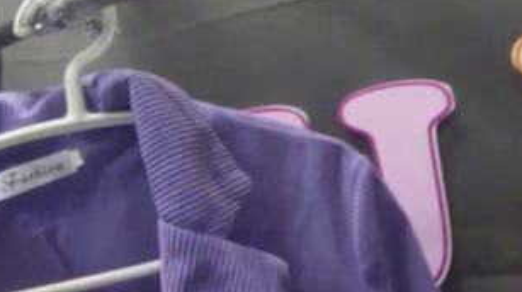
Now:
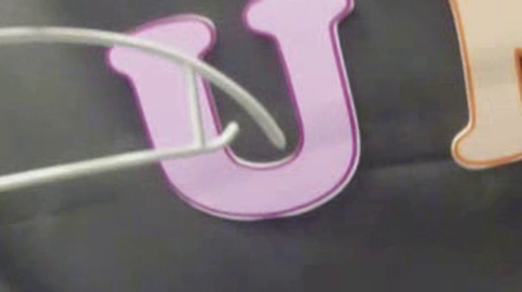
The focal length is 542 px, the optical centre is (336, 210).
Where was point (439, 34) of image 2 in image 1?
out of view
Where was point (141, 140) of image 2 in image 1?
hidden
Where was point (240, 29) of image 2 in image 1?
[336, 125]
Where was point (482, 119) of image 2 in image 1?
out of view
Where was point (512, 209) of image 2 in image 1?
out of view
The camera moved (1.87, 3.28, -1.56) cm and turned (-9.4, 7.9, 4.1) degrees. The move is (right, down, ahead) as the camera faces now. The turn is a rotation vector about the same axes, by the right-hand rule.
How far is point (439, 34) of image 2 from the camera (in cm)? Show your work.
In image 1: out of view, so can't triangulate
Estimated depth ~ 55.3 cm
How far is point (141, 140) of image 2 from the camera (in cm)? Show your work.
In image 1: hidden, so can't triangulate
Estimated depth ~ 62.1 cm
